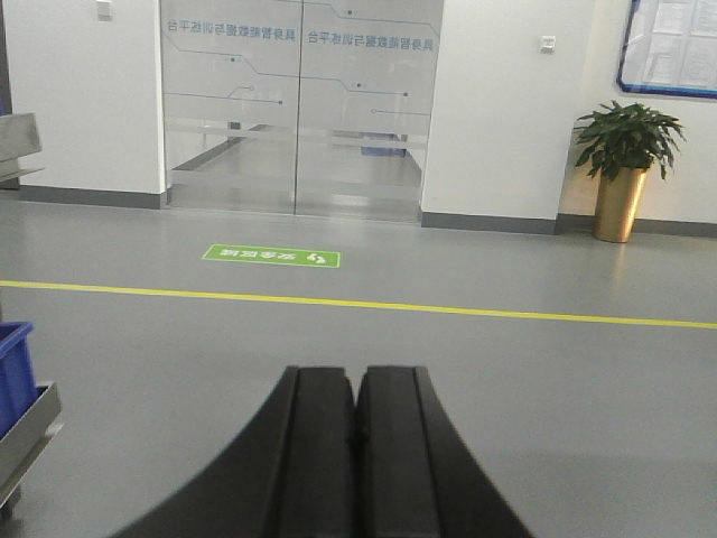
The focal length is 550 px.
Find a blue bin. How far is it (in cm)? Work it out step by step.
Pixel: (18, 391)
Edges: (19, 322), (19, 418)
Size in pixels = 418 − 322 = 96 px
Physical size ≈ 17.9 cm
Distance from the camera = focal length × physical size ÷ size in pixels = 550 × 17.9 ÷ 96 = 102.6 cm
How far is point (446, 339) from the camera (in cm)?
223.8
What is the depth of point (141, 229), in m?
3.393
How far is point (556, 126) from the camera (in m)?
3.711
